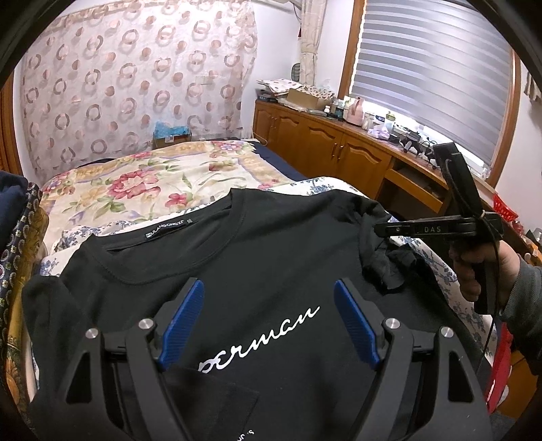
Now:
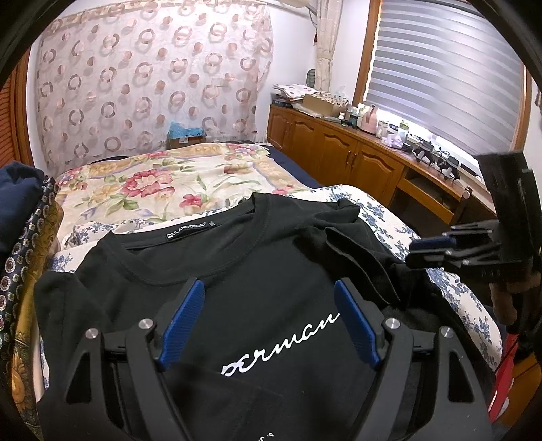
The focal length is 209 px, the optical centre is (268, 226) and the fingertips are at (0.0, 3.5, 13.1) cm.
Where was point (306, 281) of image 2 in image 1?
[281, 274]
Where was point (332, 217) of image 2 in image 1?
[313, 210]
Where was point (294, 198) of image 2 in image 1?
[272, 192]
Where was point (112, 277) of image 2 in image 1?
[92, 278]
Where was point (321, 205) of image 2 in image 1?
[301, 198]
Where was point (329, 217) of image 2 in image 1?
[310, 210]
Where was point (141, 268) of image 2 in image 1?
[119, 268]
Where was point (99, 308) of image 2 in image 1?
[81, 309]
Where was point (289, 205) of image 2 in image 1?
[265, 199]
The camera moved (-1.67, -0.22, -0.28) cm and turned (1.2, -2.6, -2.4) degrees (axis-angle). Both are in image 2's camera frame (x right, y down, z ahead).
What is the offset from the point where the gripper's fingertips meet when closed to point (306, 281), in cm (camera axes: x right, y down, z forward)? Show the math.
Match in image 1: (281, 274)
Lens distortion: small
With the camera's turn undone = (281, 274) rotated by (-1.2, 2.6, 2.4) degrees = (289, 280)
Disparity in x = 289 - 306 = -17 px
Pixels from centre = 289 - 268 = 21 px
Depth = (focal length * move right - pixels from centre * move ahead) / disparity = (209 * (-1.67) - 21 * (-0.28)) / (-17) = (-349.03 - (-5.88)) / (-17) = -343.15 / (-17) = 20.2 cm
Right of the camera ≈ 3.7 cm
Down from the camera ≈ 5.5 cm
From the fingertips = (right, down, depth) - fingertips = (3.7, 5.5, 20.2) - (0.0, 3.5, 13.1) = (3.7, 2.0, 7.1) cm
Between the fingers? no
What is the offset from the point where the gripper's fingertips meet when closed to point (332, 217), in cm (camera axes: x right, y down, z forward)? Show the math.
Match in image 1: (313, 210)
Lens distortion: too large to triangulate
Estimated depth ≈ 27.3 cm
Right of the camera ≈ 8.6 cm
Down from the camera ≈ -1.2 cm
From the fingertips = (right, down, depth) - fingertips = (8.6, -1.2, 27.3) - (0.0, 3.5, 13.1) = (8.6, -4.7, 14.2) cm
Between the fingers? no
